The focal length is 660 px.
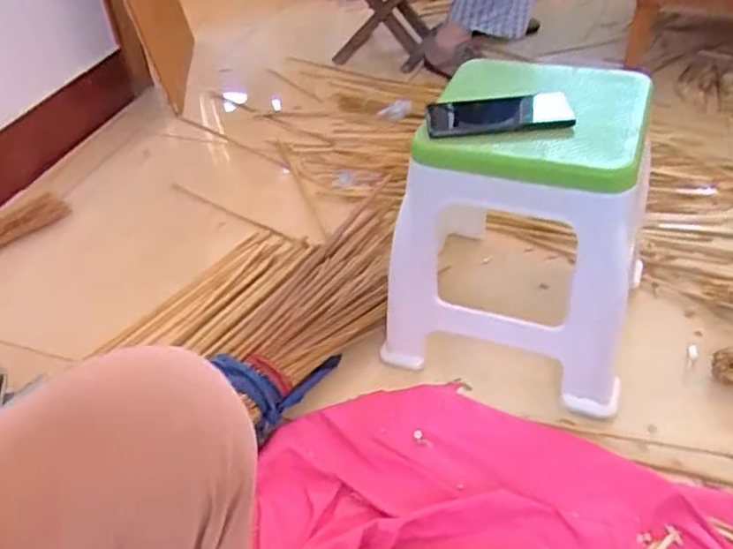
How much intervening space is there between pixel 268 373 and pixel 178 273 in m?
0.384

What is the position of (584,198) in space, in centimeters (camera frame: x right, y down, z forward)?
(22.3, -7.8, 68.0)

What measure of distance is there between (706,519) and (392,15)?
1.411m

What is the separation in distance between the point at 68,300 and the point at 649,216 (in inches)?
38.70

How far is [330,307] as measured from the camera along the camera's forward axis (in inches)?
36.90

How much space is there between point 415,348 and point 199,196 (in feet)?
2.022

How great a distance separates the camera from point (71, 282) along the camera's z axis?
1131 mm

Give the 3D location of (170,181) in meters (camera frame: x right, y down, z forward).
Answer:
(-0.407, -0.193, 1.373)

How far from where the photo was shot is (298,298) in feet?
3.146

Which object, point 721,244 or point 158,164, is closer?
point 721,244

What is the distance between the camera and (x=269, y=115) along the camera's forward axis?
61.33 inches

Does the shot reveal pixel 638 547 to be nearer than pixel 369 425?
Yes

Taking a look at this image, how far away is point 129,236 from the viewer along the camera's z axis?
3.993ft

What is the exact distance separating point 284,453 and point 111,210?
28.37 inches

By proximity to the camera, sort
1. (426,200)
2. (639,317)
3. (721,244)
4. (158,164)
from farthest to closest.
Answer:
1. (158,164)
2. (721,244)
3. (639,317)
4. (426,200)

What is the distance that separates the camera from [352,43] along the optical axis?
178.2 centimetres

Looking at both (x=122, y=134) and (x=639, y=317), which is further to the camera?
(x=122, y=134)

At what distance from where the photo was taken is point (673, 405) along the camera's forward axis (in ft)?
2.806

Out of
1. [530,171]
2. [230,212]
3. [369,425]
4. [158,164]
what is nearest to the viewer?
[530,171]

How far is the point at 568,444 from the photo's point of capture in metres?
0.800

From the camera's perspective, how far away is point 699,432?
823mm

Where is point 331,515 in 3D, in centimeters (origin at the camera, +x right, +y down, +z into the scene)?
(-3.9, 27.2, 74.6)

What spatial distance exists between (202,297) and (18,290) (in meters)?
0.327
